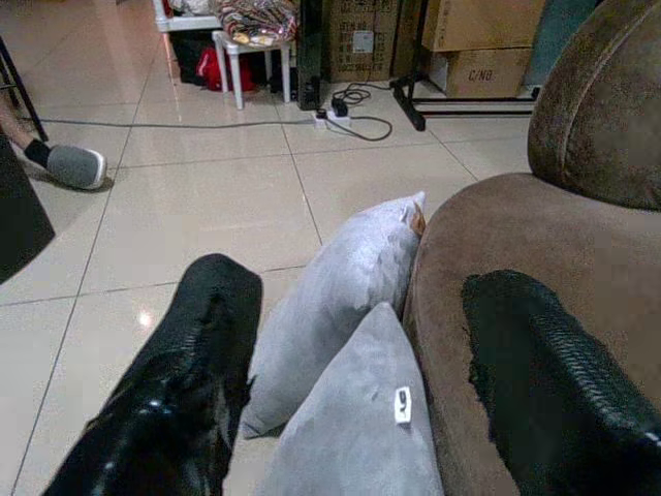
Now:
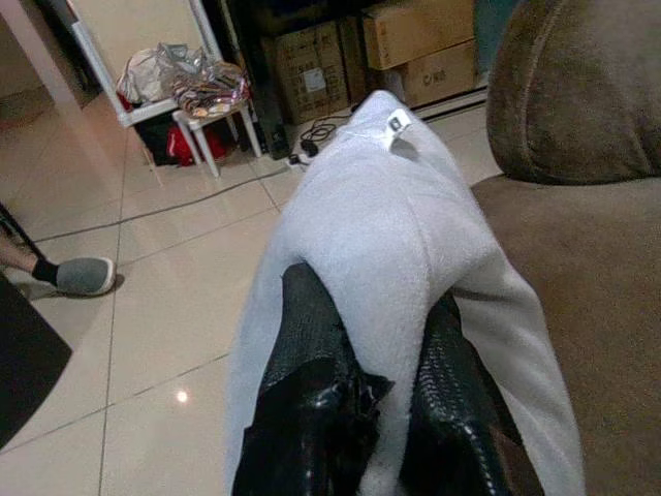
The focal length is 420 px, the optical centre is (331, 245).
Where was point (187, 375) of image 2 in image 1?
[163, 287]
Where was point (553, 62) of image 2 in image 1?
[620, 68]
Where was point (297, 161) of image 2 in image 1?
[324, 117]
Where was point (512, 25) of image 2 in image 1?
[592, 21]
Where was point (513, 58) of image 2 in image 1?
[582, 54]
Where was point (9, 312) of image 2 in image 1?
[3, 176]
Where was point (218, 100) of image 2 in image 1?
[262, 31]
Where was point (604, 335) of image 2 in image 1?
[595, 332]
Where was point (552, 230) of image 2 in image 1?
[568, 231]
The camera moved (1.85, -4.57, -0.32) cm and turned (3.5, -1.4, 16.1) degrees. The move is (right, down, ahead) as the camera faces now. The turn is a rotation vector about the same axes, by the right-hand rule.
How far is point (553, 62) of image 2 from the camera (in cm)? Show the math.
Match in image 1: (620, 68)
Lens distortion: small
With the camera's turn undone = (620, 68) rotated by (-3.5, 1.4, -16.1) degrees = (570, 22)
Parallax in y = 22 − 62 = -40 px
Pixels from centre = 22 − 245 = -223 px
Depth = (focal length × move down − pixels from centre × move ahead) / parallax = (420 × (-4.57) − (-223) × (-0.32)) / (-40) = (-1919.4 − 71.36) / (-40) = -1990.76 / (-40) = 49.8 cm
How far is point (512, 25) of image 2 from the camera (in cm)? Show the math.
Match in image 1: (592, 21)
Lens distortion: small
With the camera's turn undone = (592, 21) rotated by (-3.5, 1.4, -16.1) degrees = (529, -13)
Parallax in y = -13 − 25 = -38 px
Pixels from centre = -13 − 245 = -258 px
Depth = (focal length × move down − pixels from centre × move ahead) / parallax = (420 × (-4.57) − (-258) × (-0.32)) / (-38) = (-1919.4 − 82.56) / (-38) = -2001.96 / (-38) = 52.7 cm
